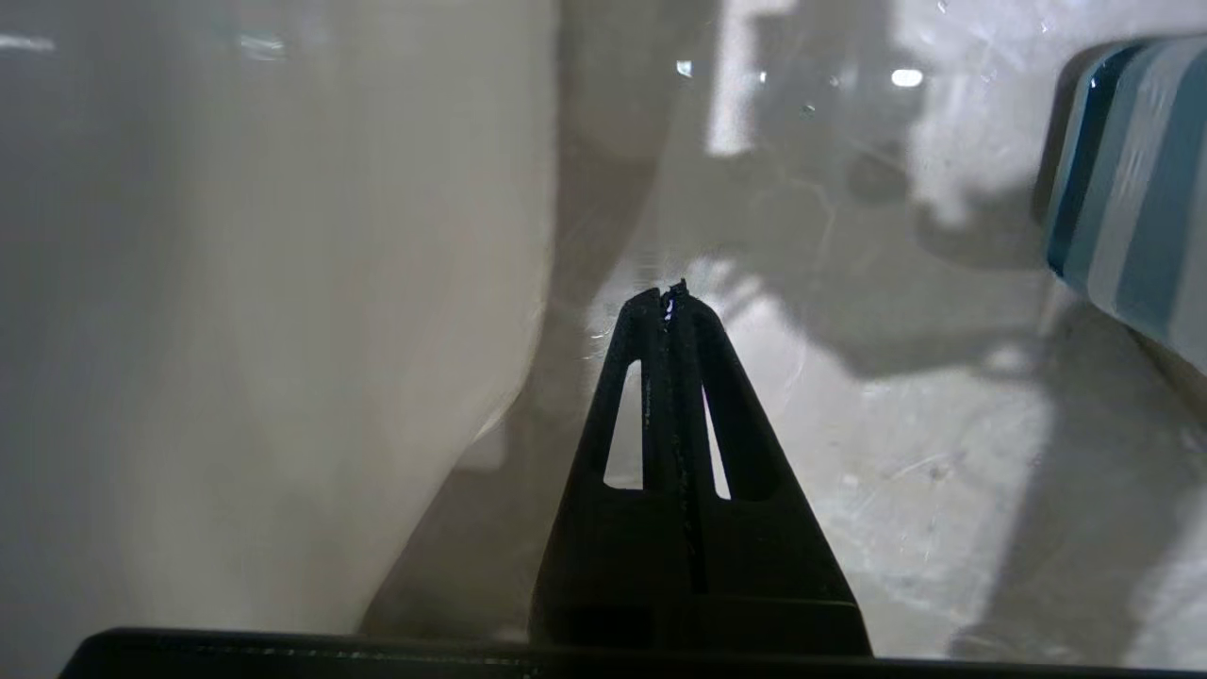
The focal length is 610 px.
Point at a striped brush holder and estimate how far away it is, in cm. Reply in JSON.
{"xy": [1127, 189], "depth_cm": 22.8}
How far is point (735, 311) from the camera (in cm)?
32.5
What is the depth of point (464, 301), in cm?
36.0
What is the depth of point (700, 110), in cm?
28.6
